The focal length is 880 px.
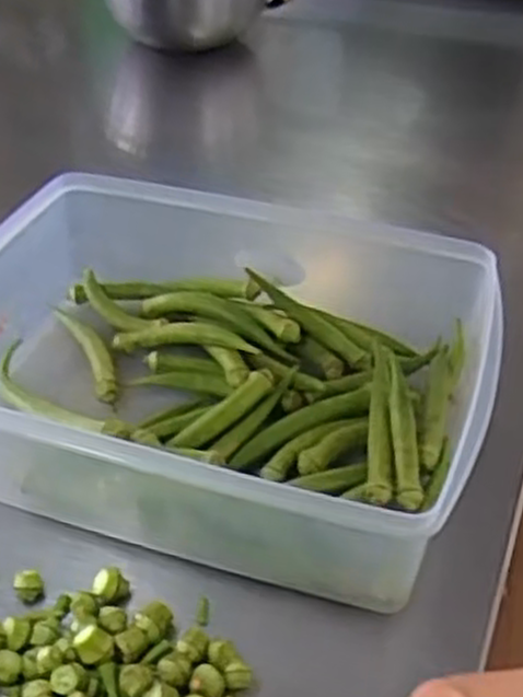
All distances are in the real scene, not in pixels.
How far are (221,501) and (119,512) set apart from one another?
87mm

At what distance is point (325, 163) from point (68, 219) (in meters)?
0.81

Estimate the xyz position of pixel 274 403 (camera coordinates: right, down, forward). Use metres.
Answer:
(0.009, 0.040, 0.639)

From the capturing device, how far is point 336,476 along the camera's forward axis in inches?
23.63

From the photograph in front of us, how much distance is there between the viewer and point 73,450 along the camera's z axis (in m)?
0.51

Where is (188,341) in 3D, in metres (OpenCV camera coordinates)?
(-0.058, -0.005, 0.698)

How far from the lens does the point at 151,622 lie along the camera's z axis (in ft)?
1.68

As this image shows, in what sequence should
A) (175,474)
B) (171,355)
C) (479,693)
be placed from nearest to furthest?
(479,693) < (175,474) < (171,355)

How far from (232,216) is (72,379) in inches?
7.21

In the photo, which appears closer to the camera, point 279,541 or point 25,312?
point 279,541

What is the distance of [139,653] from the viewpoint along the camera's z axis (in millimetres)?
504

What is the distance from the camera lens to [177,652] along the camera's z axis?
1.631 feet

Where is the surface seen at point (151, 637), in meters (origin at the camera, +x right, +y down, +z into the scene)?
(-0.065, 0.170, 0.509)

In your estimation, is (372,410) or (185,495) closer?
(185,495)

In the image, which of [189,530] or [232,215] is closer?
[189,530]

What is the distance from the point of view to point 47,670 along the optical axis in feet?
1.57

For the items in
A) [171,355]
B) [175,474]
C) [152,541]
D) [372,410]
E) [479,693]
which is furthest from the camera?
[171,355]

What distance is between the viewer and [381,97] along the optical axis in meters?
1.47

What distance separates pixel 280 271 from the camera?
2.424 ft

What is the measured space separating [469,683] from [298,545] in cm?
14.8

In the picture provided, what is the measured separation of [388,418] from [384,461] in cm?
3.7

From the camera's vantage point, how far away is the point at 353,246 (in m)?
0.70

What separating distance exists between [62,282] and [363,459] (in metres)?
0.32
